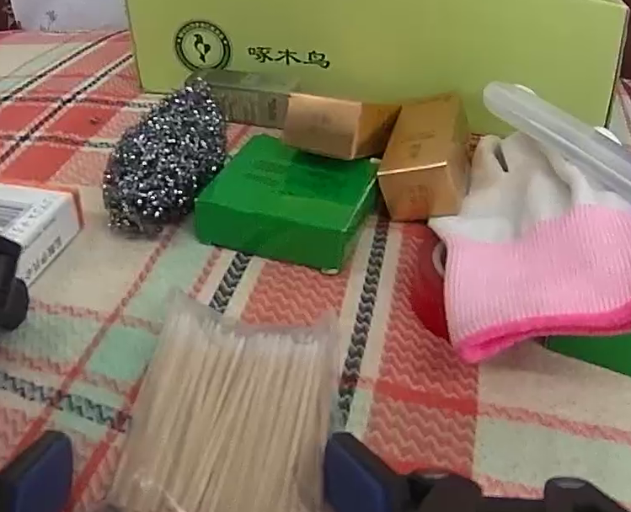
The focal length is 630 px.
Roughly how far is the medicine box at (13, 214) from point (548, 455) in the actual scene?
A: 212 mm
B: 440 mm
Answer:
A
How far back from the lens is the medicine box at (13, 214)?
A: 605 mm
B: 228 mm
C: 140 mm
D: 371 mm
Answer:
B
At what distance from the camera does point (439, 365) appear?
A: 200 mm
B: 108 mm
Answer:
A
